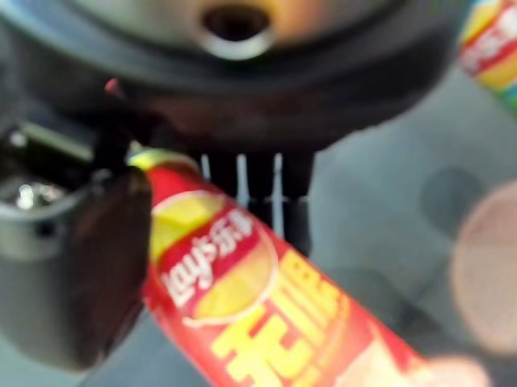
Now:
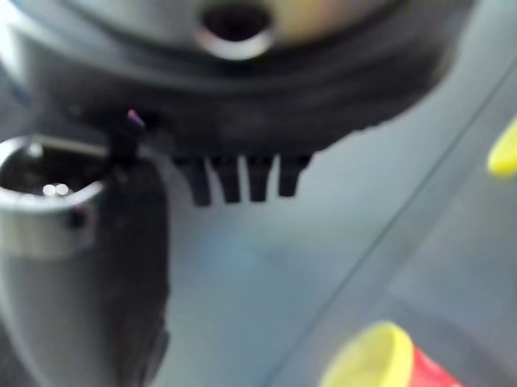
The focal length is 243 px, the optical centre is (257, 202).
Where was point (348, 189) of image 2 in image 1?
hidden
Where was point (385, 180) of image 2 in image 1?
hidden
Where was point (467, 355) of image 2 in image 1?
[382, 254]
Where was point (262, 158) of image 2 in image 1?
on the gripper
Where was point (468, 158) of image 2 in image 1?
hidden
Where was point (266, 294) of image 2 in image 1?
hidden
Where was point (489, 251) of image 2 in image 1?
[410, 162]
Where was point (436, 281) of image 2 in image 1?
[361, 191]
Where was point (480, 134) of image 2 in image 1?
hidden
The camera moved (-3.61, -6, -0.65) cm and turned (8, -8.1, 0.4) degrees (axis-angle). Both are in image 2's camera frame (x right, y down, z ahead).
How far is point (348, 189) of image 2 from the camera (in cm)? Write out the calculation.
In image 1: hidden, so can't triangulate
Depth by eye ≈ 30.7 cm
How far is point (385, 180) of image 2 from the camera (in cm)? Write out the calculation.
In image 1: hidden, so can't triangulate
Depth by eye ≈ 29.8 cm
